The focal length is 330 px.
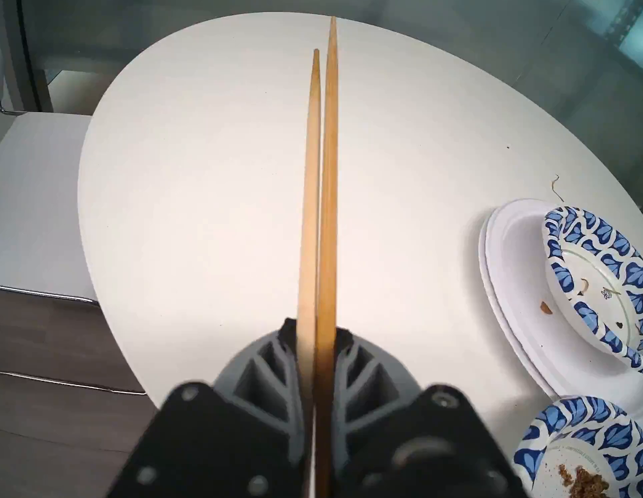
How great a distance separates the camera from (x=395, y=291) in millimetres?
257

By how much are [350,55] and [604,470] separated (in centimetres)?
61.7

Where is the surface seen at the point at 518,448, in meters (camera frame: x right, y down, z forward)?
(0.113, 0.115, 0.166)

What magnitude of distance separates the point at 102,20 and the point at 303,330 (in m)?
0.990

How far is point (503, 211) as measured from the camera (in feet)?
1.049

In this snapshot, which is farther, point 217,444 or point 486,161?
point 486,161

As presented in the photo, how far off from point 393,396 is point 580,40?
3.839ft

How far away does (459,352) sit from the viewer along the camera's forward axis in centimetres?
24.0

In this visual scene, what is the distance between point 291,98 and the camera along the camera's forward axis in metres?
0.383

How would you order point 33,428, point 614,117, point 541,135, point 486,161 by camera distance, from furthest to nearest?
1. point 614,117
2. point 33,428
3. point 541,135
4. point 486,161

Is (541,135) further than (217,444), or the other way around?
(541,135)

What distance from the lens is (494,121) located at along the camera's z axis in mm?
535

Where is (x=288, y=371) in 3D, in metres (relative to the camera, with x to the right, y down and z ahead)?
(-0.009, 0.034, 0.089)

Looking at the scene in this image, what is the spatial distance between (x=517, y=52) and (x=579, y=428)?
0.981 m

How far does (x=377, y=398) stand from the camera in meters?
0.088

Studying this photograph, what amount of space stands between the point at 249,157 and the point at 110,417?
2.697 feet

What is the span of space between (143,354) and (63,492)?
0.842 m

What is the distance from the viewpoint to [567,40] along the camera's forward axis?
761 millimetres

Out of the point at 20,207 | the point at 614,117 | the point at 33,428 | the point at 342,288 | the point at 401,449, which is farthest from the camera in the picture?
the point at 614,117

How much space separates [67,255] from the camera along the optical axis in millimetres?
474

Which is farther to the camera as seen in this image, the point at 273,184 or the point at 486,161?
the point at 486,161

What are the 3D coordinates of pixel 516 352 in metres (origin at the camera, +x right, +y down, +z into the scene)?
(0.147, 0.078, 0.231)

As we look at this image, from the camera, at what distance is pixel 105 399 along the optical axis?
2.489 feet
